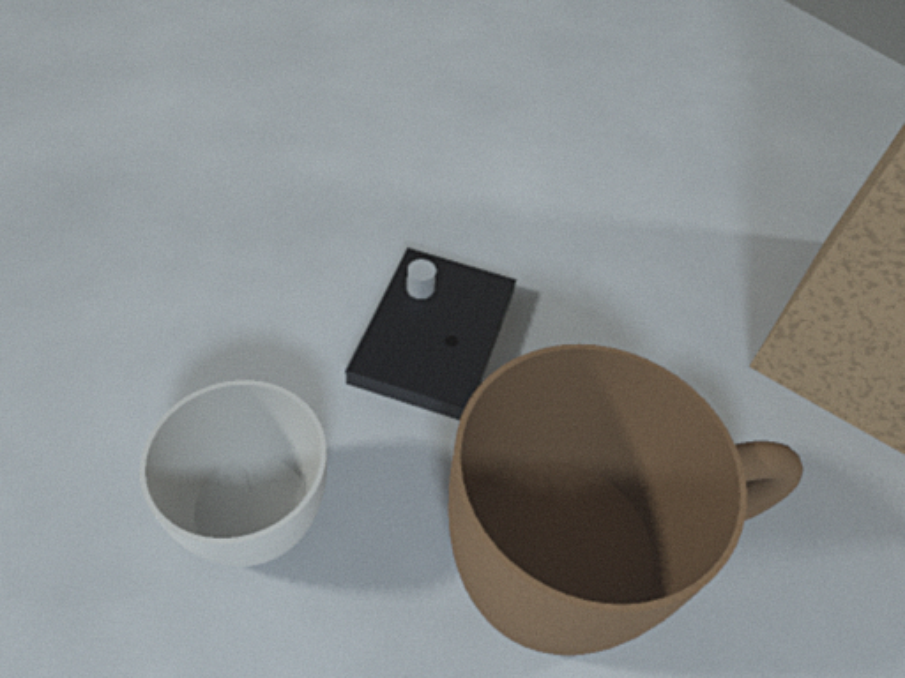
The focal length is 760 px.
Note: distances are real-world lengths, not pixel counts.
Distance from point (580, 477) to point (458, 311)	75 millimetres
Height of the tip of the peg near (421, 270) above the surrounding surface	10 millimetres
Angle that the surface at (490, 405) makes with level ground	89 deg
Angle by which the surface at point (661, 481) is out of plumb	7 deg
